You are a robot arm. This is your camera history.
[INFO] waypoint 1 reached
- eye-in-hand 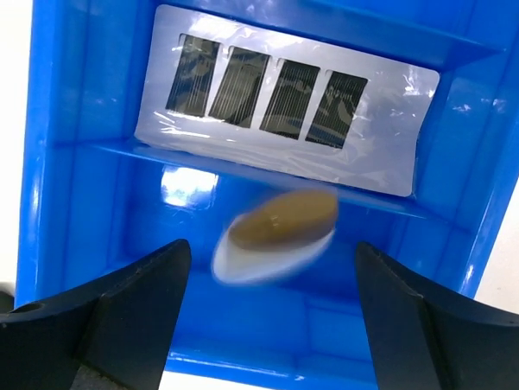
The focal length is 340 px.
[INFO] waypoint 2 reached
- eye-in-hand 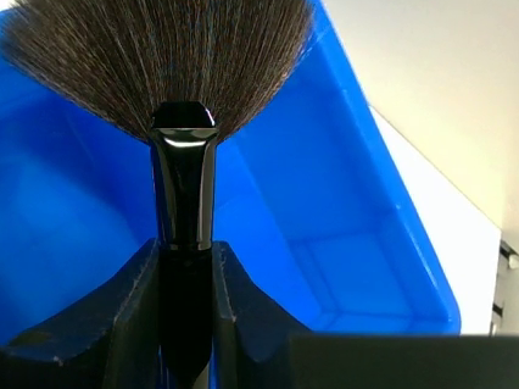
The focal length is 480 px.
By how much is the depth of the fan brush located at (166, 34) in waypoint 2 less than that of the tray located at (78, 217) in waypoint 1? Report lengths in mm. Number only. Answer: 50
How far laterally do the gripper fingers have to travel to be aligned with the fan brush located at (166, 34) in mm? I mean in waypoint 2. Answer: 3 left
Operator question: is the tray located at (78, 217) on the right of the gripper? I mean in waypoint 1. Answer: no
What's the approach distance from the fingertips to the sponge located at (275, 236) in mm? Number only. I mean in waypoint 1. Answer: 14
